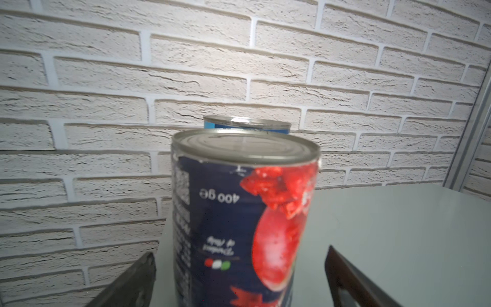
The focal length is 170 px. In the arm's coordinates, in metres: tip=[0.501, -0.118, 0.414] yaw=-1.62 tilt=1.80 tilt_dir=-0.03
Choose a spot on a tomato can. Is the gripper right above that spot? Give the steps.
Tomato can: pixel (244, 174)
Where the gripper would land: below the picture
Error right in the picture ≈ -0.002 m
Error up in the picture ≈ -0.027 m (as if seen from straight overhead; perspective puts the point's pixel above the landing spot)
Picture right, in the arm's axes = (cos(yaw), sin(yaw)) = (cos(-1.62), sin(-1.62)) = (-0.049, -0.999)
Picture up, in the arm's axes = (-sin(yaw), cos(yaw)) = (0.999, -0.049)
Move = error right × picture right + error up × picture up = -0.002 × (-0.049, -0.999) + (-0.027) × (0.999, -0.049) = (-0.027, 0.003) m
Goal = tip + move = (0.501, -0.118) + (-0.027, 0.003) = (0.474, -0.115) m
Distance to move = √((-0.027)² + 0.003²) = 0.027 m
Lined up (within 0.02 m)? 0.027 ≥ 0.02, so no
